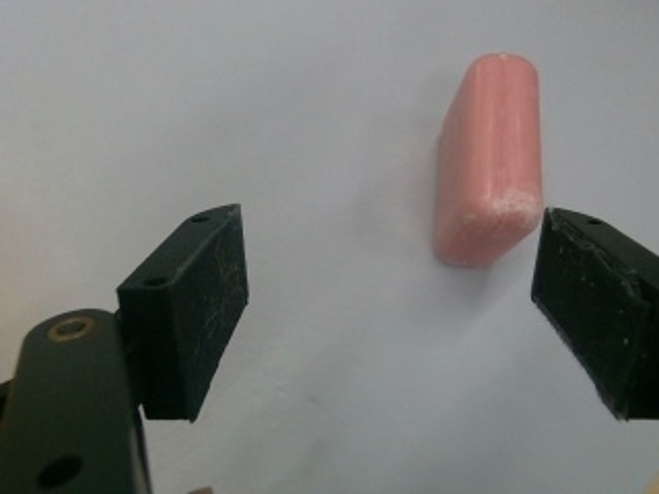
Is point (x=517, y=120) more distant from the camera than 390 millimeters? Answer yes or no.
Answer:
No.
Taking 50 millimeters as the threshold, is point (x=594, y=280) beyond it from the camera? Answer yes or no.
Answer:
Yes.
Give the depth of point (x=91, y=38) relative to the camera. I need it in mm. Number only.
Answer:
241
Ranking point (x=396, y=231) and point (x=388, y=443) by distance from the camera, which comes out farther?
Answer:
point (x=396, y=231)
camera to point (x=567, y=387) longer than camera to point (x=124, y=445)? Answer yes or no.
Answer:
Yes.
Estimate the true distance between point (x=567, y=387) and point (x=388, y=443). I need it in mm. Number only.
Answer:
79
